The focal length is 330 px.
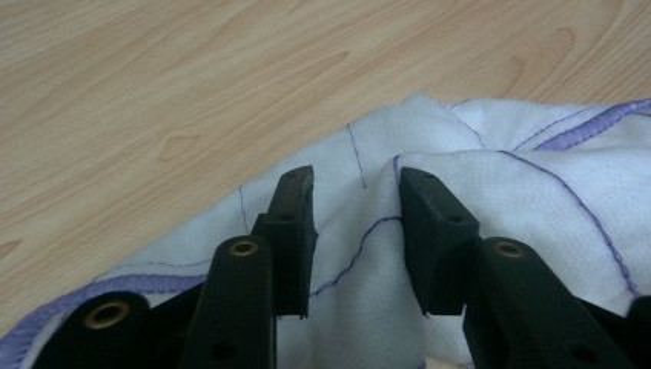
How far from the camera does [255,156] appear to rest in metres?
0.16

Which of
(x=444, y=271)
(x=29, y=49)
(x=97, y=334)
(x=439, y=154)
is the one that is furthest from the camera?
(x=29, y=49)

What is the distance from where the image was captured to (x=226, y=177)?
0.15 m

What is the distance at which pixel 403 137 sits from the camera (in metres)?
0.14

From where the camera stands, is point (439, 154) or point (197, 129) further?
point (197, 129)

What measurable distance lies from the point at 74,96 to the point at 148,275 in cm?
11.8

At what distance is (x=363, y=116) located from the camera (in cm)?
16.2

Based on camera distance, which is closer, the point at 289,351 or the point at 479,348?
the point at 479,348

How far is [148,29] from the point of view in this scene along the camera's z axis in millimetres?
195

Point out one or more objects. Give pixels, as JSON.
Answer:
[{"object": "cloth", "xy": [498, 191]}]

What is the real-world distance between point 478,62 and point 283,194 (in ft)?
0.49

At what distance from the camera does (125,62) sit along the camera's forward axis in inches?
7.22

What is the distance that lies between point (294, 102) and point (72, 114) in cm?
11.2

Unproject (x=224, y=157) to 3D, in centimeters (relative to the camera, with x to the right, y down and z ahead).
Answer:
(-4.7, -1.3, 15.6)

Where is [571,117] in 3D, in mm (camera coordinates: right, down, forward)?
(120, -33, 162)

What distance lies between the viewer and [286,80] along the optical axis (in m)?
0.18

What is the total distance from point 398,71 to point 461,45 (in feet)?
0.14

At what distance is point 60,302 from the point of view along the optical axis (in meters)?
0.12
